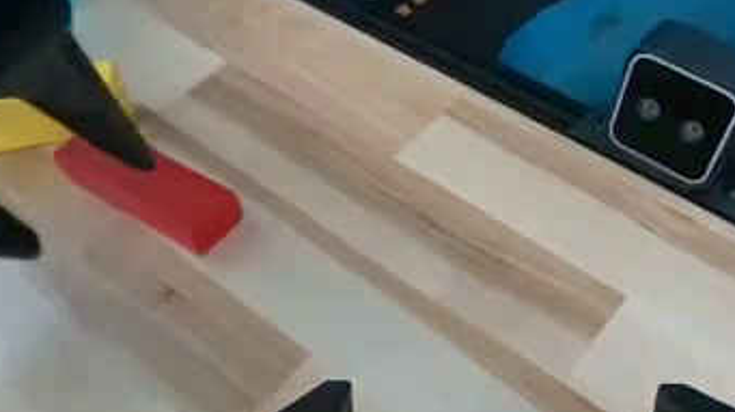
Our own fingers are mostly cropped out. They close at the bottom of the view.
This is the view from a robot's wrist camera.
For the fingertips to be even with the red block at (186, 206), the arm must advance 15.7 cm.
The lateral correction needed for the red block at (186, 206) is to the left.
